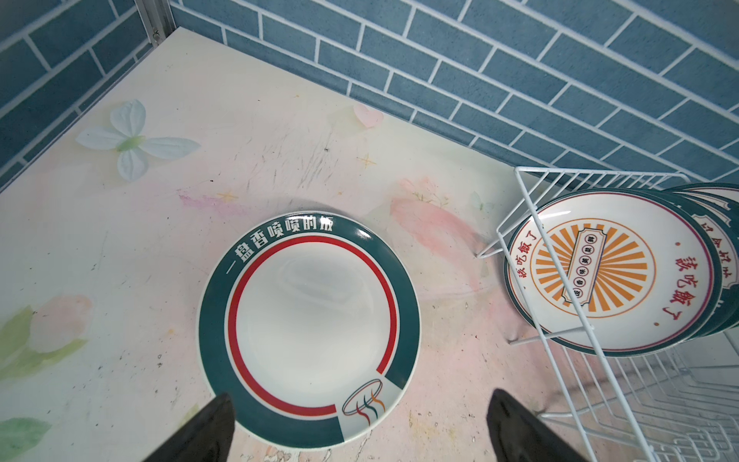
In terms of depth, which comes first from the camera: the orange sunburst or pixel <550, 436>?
pixel <550, 436>
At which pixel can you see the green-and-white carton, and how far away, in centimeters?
No green-and-white carton in view, so I can't say.
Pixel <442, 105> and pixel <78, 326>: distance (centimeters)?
53.9 cm
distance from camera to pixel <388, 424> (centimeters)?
25.7 cm
